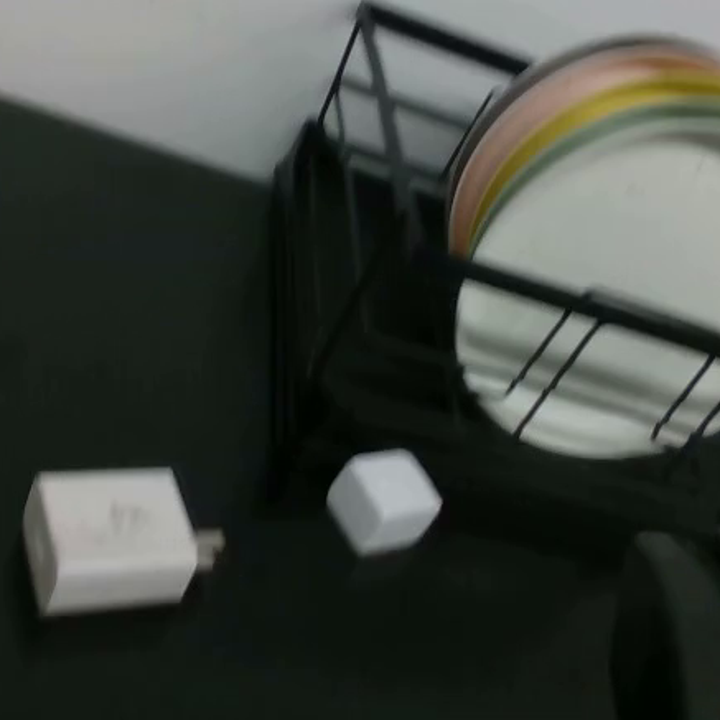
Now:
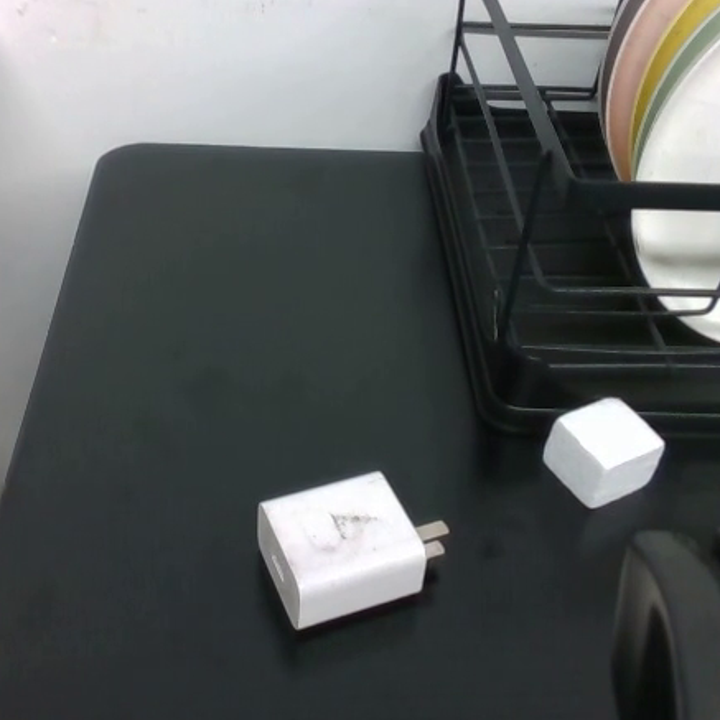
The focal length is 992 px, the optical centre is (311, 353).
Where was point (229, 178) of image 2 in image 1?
[78, 154]
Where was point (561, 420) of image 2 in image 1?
[354, 460]
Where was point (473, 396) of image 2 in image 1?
[274, 425]
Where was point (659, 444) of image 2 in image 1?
[437, 504]
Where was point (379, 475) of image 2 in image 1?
[169, 472]
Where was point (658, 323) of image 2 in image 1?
[458, 397]
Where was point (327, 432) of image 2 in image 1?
[121, 425]
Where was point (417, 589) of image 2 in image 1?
[178, 596]
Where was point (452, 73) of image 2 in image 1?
[319, 121]
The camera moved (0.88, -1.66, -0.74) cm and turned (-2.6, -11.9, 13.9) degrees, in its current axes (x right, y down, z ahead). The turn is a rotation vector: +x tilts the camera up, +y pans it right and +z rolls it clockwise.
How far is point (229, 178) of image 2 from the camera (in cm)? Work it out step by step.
Match in image 1: (78, 154)
Lens distortion: small
With the camera's turn undone = (78, 154) rotated by (2.6, 11.9, -13.9) degrees = (240, 150)
Parallax in y = 150 − 178 = -28 px
Pixels from centre = 150 − 353 = -203 px
Depth = (focal length × move down − pixels from centre × move ahead) ÷ parallax = (992 × (-1.66) − (-203) × (-0.74)) ÷ (-28) = (-1646.72 − 150.22) ÷ (-28) = -1796.94 ÷ (-28) = 64.2 cm
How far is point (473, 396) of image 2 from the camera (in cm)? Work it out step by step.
Match in image 1: (274, 425)
Lens distortion: small
With the camera's turn undone = (274, 425) rotated by (2.6, 11.9, -13.9) degrees = (493, 363)
Parallax in y = 363 − 396 = -33 px
Pixels from centre = 363 − 353 = 10 px
Depth = (focal length × move down − pixels from centre × move ahead) ÷ parallax = (992 × (-1.66) − 10 × (-0.74)) ÷ (-33) = (-1646.72 − (-7.4)) ÷ (-33) = -1639.32 ÷ (-33) = 49.7 cm
